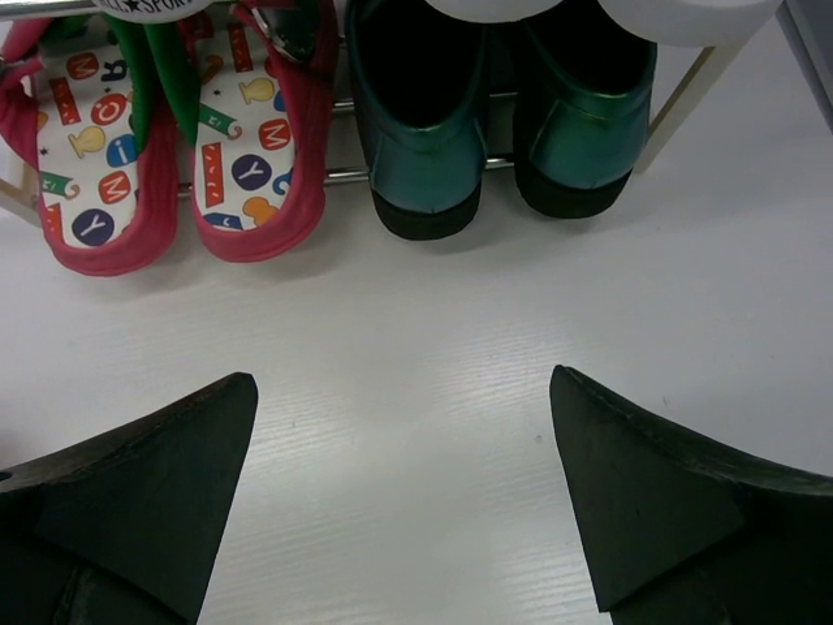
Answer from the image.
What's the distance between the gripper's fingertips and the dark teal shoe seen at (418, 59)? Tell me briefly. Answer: 20.3 centimetres, roughly.
